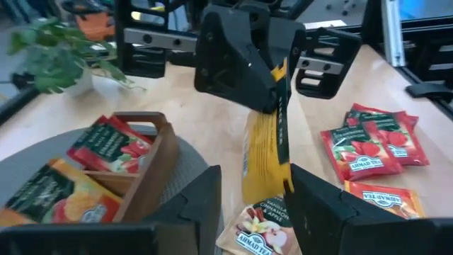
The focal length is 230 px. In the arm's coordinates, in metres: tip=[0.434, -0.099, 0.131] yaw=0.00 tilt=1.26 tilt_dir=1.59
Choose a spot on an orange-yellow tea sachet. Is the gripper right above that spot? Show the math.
Orange-yellow tea sachet: at (263, 159)
Where the gripper would land: (250, 182)
Gap right in the image ≈ 0.007 m
Gap up in the image ≈ 0.003 m
Image right, in the arm's axes = (cos(yaw), sin(yaw)) = (cos(0.00), sin(0.00)) = (1.000, 0.000)
Image up, in the arm's axes = (-sin(yaw), cos(yaw)) = (0.000, 1.000)
Move = gap right × image right + gap up × image up = 0.007 × (1.000, 0.000) + 0.003 × (0.000, 1.000) = (0.007, 0.003) m
Goal = tip + move = (0.434, -0.099) + (0.007, 0.003) = (0.441, -0.096) m
Length of the move = √(0.007² + 0.003²) = 0.008 m
Lined up (within 0.02 m)? 0.008 < 0.02, so yes
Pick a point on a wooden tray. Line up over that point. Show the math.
Wooden tray: at (154, 156)
Where the gripper would land: (250, 182)
Gap right in the image ≈ -0.094 m
Gap up in the image ≈ 0.100 m
Image right, in the arm's axes = (cos(yaw), sin(yaw)) = (cos(0.00), sin(0.00)) = (1.000, 0.000)
Image up, in the arm's axes = (-sin(yaw), cos(yaw)) = (0.000, 1.000)
Move = gap right × image right + gap up × image up = -0.094 × (1.000, 0.000) + 0.100 × (0.000, 1.000) = (-0.094, 0.100) m
Goal = tip + move = (0.434, -0.099) + (-0.094, 0.100) = (0.340, 0.001) m
Length of the move = √((-0.094)² + 0.100²) = 0.137 m
Already lined up (within 0.02 m)? 0.137 ≥ 0.02, so no
